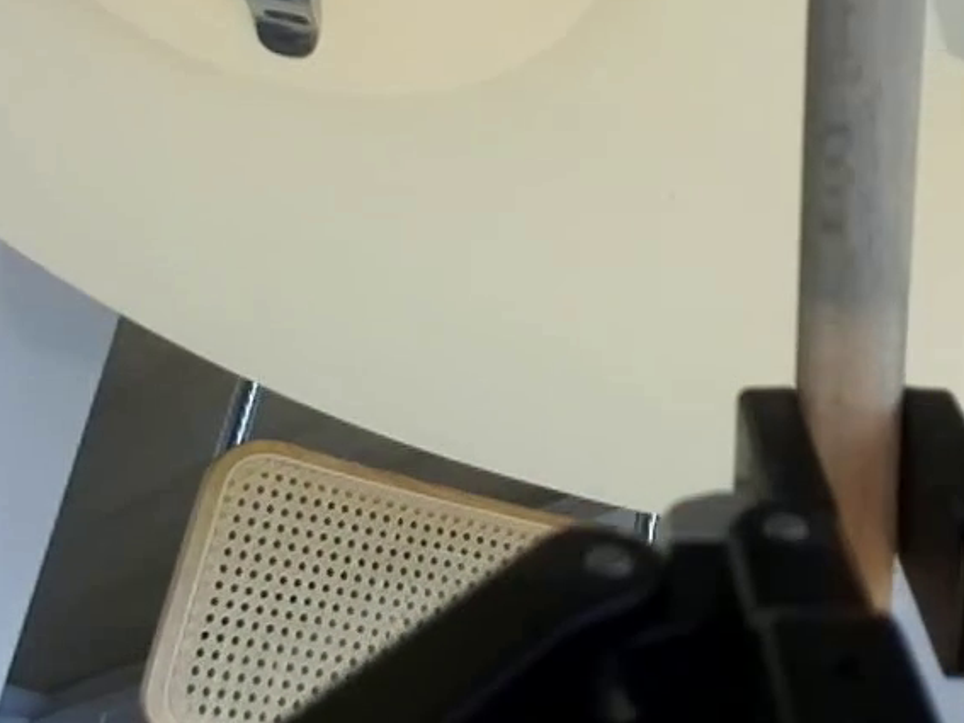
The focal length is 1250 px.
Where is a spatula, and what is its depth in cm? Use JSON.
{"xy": [871, 97], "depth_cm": 14.4}
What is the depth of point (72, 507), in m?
2.784
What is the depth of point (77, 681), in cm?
382.2
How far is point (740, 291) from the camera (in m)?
0.579
